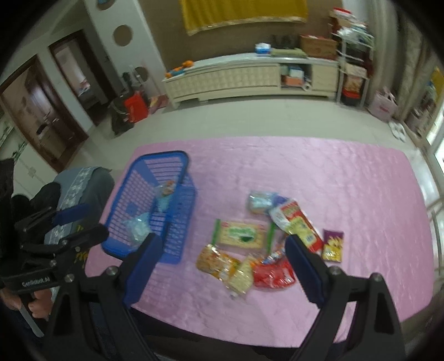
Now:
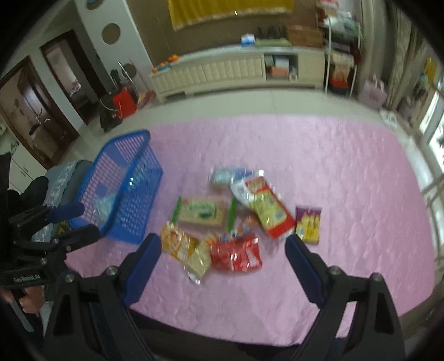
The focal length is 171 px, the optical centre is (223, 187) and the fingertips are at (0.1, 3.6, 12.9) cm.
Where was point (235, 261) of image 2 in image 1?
[274, 279]
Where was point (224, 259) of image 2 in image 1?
[265, 278]
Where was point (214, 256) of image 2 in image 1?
[256, 275]
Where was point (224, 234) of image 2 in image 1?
[265, 256]
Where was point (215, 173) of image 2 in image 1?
[253, 198]
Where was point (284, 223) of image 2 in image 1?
[314, 246]
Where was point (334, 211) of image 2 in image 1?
[354, 233]
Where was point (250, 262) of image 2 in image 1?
[286, 279]
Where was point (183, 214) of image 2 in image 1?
[223, 237]
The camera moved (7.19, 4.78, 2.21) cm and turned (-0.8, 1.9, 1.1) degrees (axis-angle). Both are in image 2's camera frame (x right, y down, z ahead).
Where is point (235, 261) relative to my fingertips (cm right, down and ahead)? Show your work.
Match in image 1: (274, 279)
Lens distortion: too large to triangulate
Depth ≈ 26.2 cm
Right of the camera ≈ 2.0 cm
Down from the camera ≈ 12.0 cm
From the fingertips = (right, down, depth) - fingertips = (2.0, 12.0, 26.2) - (0.1, 3.6, 12.9) = (1.9, 8.4, 13.3) cm
Between the fingers? no
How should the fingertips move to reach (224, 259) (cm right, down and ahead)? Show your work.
Match in image 1: (265, 278)
Lens distortion: too large to triangulate
Depth ≈ 26.2 cm
Right of the camera ≈ 0.2 cm
Down from the camera ≈ 11.8 cm
From the fingertips = (right, down, depth) - fingertips = (0.2, 11.8, 26.2) - (0.1, 3.6, 12.9) = (0.1, 8.2, 13.3) cm
Between the fingers? no
